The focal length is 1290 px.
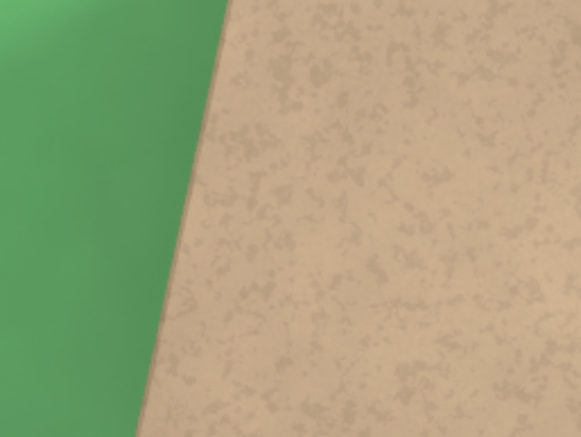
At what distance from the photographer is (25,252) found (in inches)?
10.05

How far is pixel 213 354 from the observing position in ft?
0.667

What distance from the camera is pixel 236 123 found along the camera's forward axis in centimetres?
20.0

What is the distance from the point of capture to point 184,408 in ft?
0.671

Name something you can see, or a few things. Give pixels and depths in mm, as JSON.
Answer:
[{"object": "box", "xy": [464, 243], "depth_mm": 198}]
